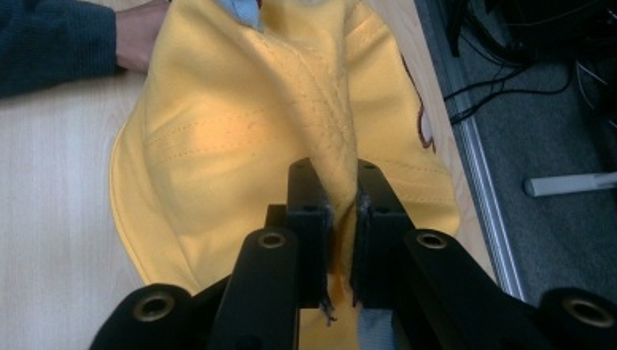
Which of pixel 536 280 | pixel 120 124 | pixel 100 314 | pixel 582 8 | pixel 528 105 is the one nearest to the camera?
pixel 100 314

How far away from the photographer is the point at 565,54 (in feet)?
5.222

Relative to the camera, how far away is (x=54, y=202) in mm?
354

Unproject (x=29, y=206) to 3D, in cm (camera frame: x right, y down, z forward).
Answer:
(-29.1, 3.2, 34.7)

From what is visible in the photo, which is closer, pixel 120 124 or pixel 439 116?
pixel 120 124

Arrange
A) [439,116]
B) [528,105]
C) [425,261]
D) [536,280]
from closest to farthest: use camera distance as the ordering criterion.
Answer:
[425,261] → [439,116] → [536,280] → [528,105]

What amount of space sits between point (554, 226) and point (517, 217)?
17.7cm

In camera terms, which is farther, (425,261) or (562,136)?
(562,136)

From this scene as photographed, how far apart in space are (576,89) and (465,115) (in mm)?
684

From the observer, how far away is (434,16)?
4.835 feet

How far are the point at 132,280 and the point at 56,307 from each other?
72mm

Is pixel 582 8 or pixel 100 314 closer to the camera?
pixel 100 314

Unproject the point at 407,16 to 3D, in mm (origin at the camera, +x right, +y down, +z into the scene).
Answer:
(159, -254, 555)

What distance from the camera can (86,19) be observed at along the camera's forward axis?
1.145ft

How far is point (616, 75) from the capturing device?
65.22 inches

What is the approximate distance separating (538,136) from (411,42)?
123.6cm

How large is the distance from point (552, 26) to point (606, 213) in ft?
2.712

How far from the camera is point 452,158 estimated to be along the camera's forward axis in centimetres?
51.2

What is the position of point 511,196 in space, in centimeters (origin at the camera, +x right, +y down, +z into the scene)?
(78.0, 8.2, 135.2)

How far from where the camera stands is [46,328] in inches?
12.86

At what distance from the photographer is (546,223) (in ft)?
4.495

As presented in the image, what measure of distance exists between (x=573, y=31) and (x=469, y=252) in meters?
1.289

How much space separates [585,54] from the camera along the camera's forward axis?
5.281 ft
